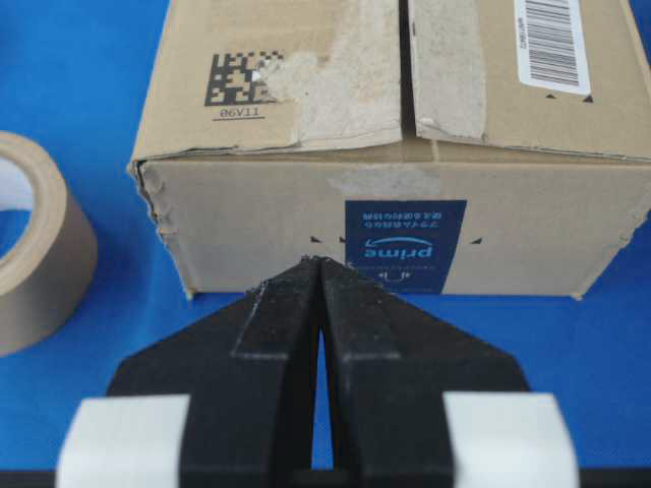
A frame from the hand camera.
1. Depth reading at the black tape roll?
Not in frame
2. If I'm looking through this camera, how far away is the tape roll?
282 mm
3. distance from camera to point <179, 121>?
251 mm
